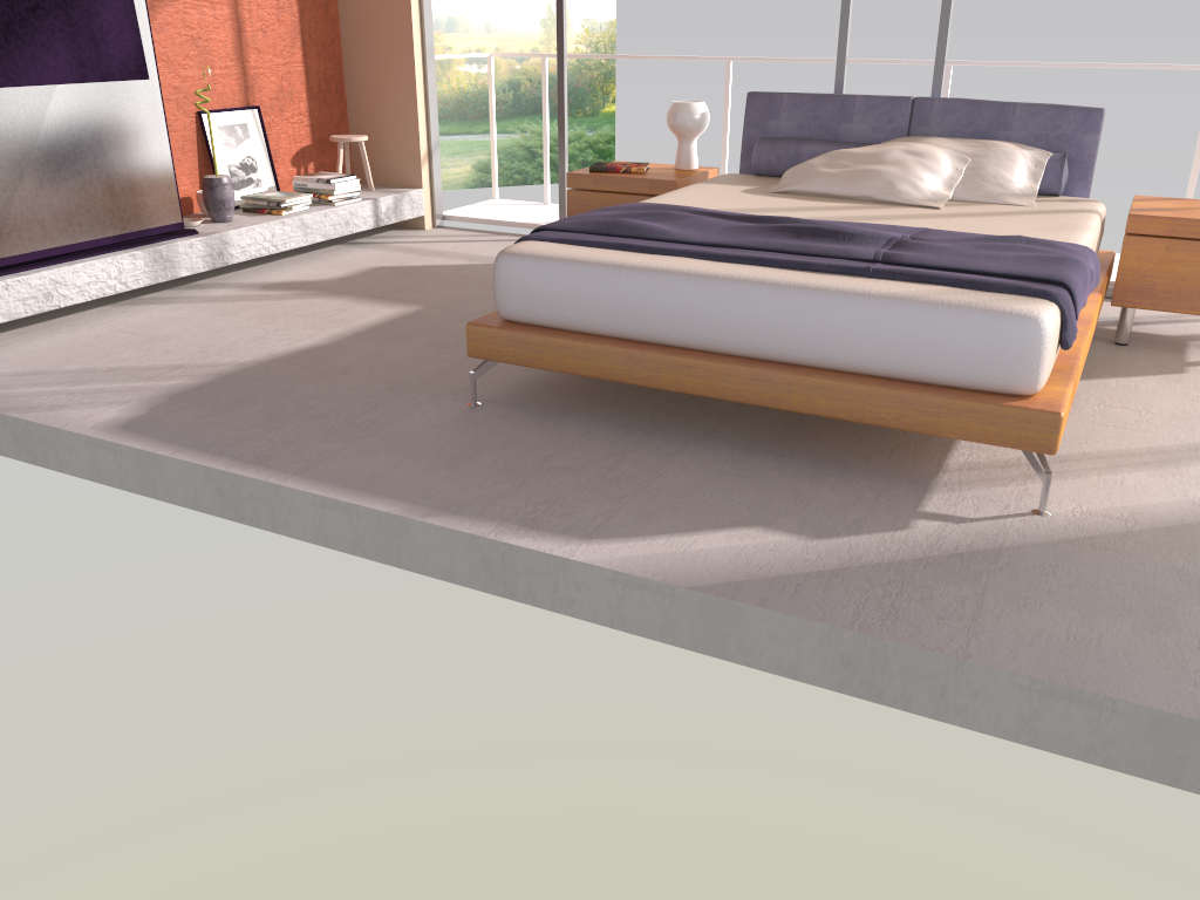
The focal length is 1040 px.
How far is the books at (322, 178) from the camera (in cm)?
630.8
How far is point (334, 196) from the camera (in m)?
6.317
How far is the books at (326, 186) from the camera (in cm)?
631.8
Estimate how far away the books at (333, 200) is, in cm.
635.2
